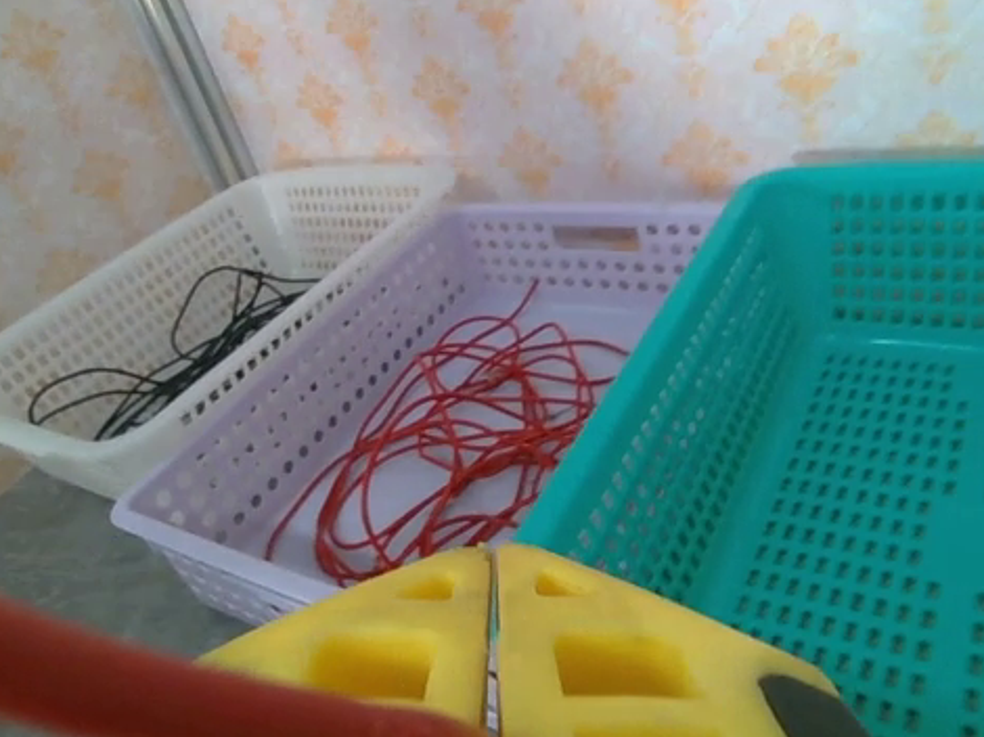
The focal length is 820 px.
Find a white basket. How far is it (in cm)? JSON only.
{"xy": [323, 222], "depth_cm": 74.8}
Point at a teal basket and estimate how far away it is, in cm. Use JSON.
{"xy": [871, 447], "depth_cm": 41.8}
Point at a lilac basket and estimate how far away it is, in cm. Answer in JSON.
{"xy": [606, 262], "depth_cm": 58.4}
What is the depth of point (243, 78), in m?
0.782
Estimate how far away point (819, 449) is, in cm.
43.2
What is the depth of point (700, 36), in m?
0.511
